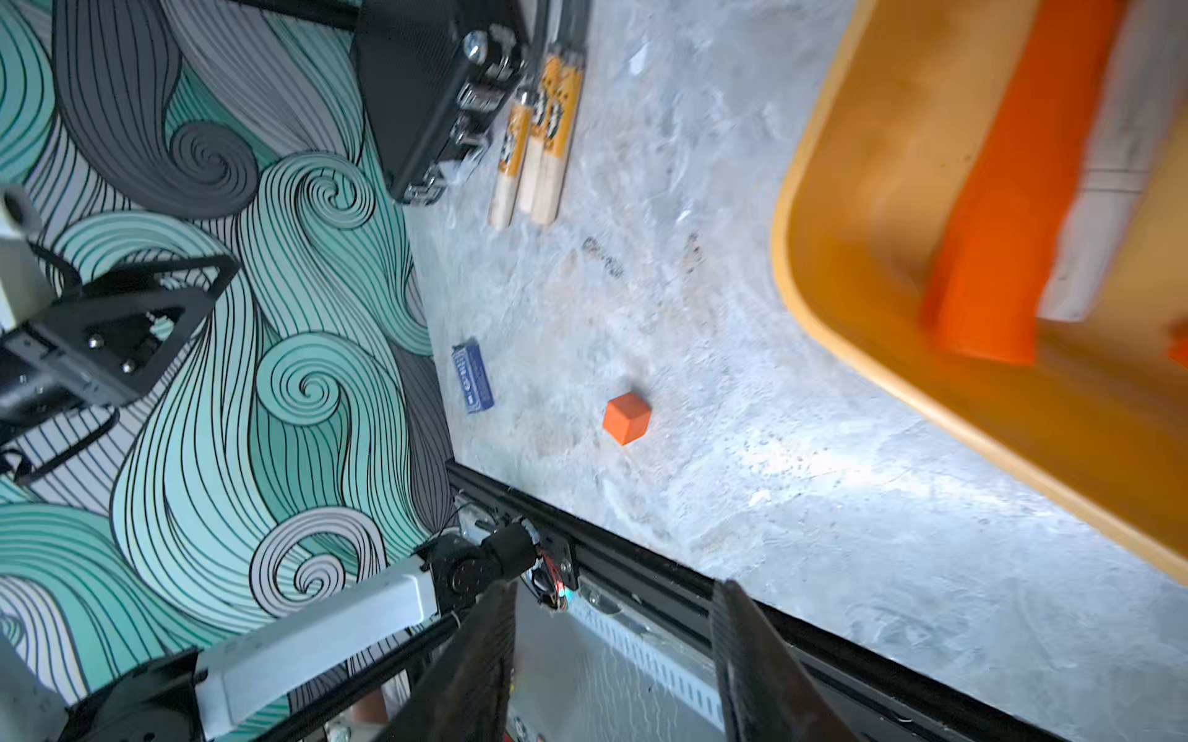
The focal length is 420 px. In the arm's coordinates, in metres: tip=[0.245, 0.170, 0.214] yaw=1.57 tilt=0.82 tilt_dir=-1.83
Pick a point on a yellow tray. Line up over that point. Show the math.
Yellow tray: at (1083, 421)
Going straight down, the gripper lands at: (882, 387)
Gap right in the picture ≈ 0.076 m
Gap up in the picture ≈ 0.008 m (as if seen from straight overhead; perspective puts the point's pixel below the landing spot)
Picture right, in the arm's axes = (cos(yaw), sin(yaw)) = (cos(1.57), sin(1.57)) = (0.001, 1.000)
Picture up, in the arm's axes = (-sin(yaw), cos(yaw)) = (-1.000, 0.001)
Move = gap right × picture right + gap up × picture up = 0.076 × (0.001, 1.000) + 0.008 × (-1.000, 0.001) = (-0.008, 0.076) m
New position = tip + move = (0.245, 0.170) + (-0.008, 0.076) = (0.237, 0.246) m
Length of the move = √((-0.008)² + 0.076²) = 0.076 m
Lined up before moving (within 0.02 m)? 0.076 ≥ 0.02, so no
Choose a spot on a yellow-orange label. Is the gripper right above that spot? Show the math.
Yellow-orange label: at (517, 119)
Going straight down, the gripper lands at: (882, 387)
Gap right in the picture ≈ -0.332 m
Gap up in the picture ≈ 0.182 m
Picture right, in the arm's axes = (cos(yaw), sin(yaw)) = (cos(1.57), sin(1.57)) = (0.001, 1.000)
Picture up, in the arm's axes = (-sin(yaw), cos(yaw)) = (-1.000, 0.001)
Move = gap right × picture right + gap up × picture up = -0.332 × (0.001, 1.000) + 0.182 × (-1.000, 0.001) = (-0.182, -0.332) m
New position = tip + move = (0.245, 0.170) + (-0.182, -0.332) = (0.063, -0.162) m
Length of the move = √((-0.182)² + (-0.332)²) = 0.379 m
Lined up (within 0.02 m)? 0.379 ≥ 0.02, so no
